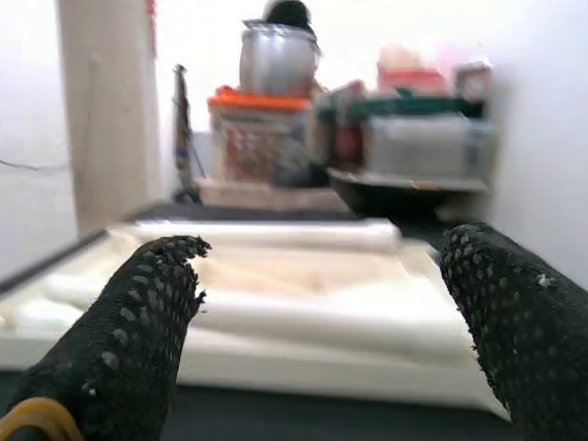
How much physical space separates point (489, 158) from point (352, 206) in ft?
1.031

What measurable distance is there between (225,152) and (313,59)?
40.0cm

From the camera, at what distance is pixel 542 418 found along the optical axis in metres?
0.067

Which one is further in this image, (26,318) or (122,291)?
(26,318)

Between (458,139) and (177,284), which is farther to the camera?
(458,139)

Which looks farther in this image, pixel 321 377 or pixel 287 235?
pixel 287 235

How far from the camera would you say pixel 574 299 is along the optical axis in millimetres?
69

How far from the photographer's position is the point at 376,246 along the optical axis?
1.919 ft

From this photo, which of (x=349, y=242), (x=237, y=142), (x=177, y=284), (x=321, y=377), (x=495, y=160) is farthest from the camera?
(x=237, y=142)

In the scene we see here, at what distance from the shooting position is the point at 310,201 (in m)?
1.281

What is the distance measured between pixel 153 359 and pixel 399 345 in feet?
0.891

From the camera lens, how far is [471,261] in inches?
3.50

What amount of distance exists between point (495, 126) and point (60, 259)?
2.754ft

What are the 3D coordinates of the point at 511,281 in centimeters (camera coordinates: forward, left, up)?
(7.7, -4.0, -1.1)

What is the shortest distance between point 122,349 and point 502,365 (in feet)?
0.217

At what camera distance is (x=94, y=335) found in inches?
2.48

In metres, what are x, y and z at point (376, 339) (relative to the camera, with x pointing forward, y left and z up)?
(0.314, -0.061, -0.088)

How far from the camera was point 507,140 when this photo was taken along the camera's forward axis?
33.31 inches

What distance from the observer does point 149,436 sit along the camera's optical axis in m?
0.067

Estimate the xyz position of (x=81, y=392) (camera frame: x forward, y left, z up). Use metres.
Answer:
(0.060, 0.031, -0.025)

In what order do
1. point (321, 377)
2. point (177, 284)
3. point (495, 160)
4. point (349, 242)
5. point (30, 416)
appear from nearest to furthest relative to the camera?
point (30, 416)
point (177, 284)
point (321, 377)
point (349, 242)
point (495, 160)

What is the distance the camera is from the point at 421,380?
1.003 ft

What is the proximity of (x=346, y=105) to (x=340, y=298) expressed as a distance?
870 millimetres
